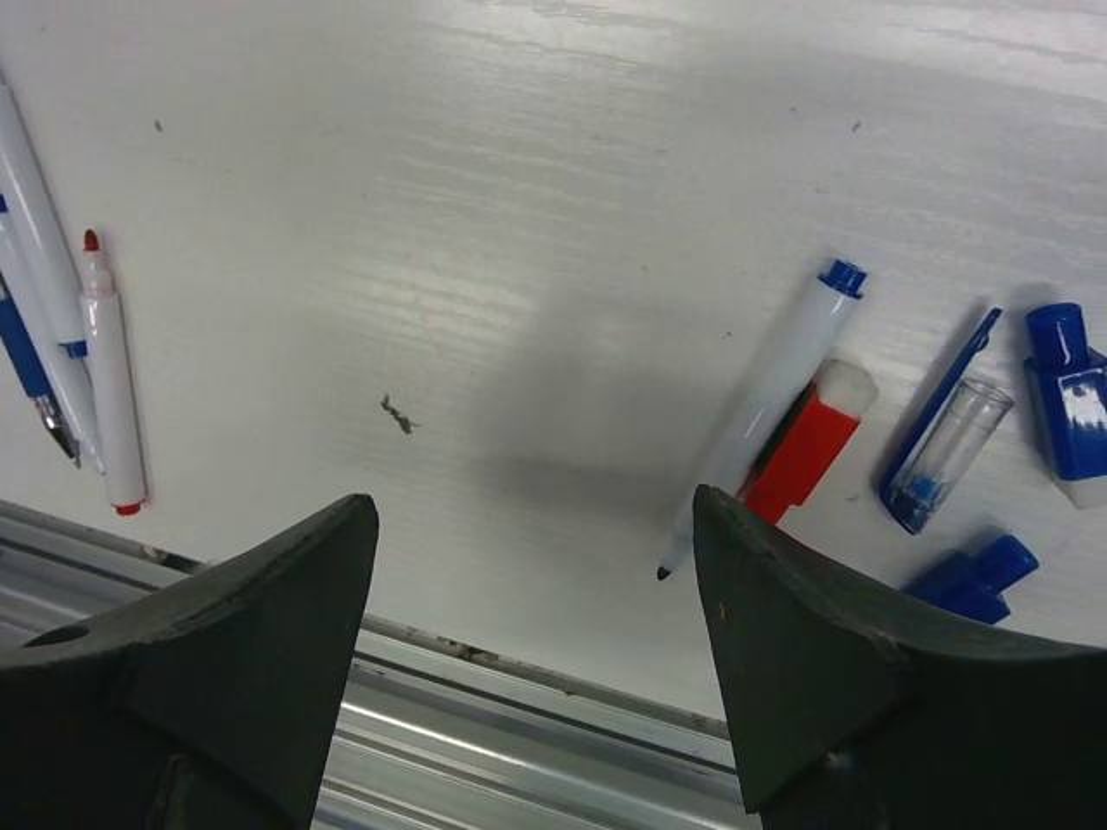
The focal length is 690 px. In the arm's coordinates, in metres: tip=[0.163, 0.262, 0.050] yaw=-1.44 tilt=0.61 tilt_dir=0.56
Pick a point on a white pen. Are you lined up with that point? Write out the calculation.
White pen: pixel (109, 367)
Spot straight below the gripper: (565, 463)
Offset right in the image ≈ -0.134 m
Offset up in the image ≈ 0.019 m
Image right, in the arm's axes = (cos(yaw), sin(yaw)) = (cos(-1.44), sin(-1.44)) = (0.130, -0.991)
Image up, in the arm's axes = (-sin(yaw), cos(yaw)) = (0.991, 0.130)
Move = offset right × image right + offset up × image up = -0.134 × (0.130, -0.991) + 0.019 × (0.991, 0.130) = (0.001, 0.135) m
New position = tip + move = (0.163, 0.262) + (0.001, 0.135) = (0.164, 0.397) m
Distance to move = √(0.001² + 0.135²) = 0.135 m
Lined up (within 0.02 m)? 0.135 ≥ 0.02, so no
